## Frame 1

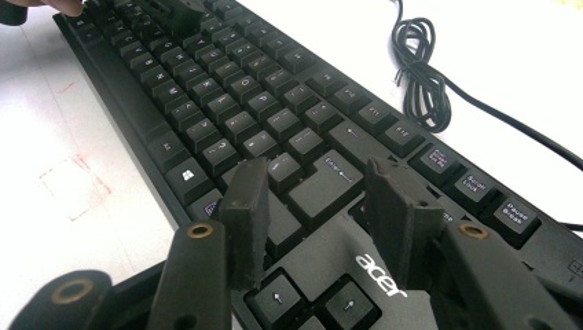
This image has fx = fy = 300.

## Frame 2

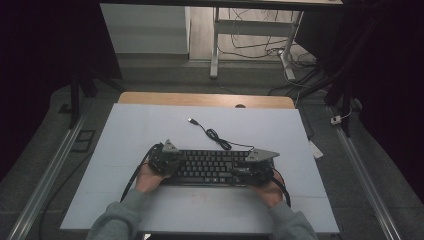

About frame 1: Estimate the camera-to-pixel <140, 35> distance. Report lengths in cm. Roughly 22.1 centimetres from the viewpoint.
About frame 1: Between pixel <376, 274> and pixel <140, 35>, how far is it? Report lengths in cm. Approximately 22.7 centimetres.
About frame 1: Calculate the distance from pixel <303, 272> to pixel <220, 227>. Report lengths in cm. Straight line: 6.1 centimetres.
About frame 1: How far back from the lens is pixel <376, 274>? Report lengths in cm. 11.9 centimetres from the camera.
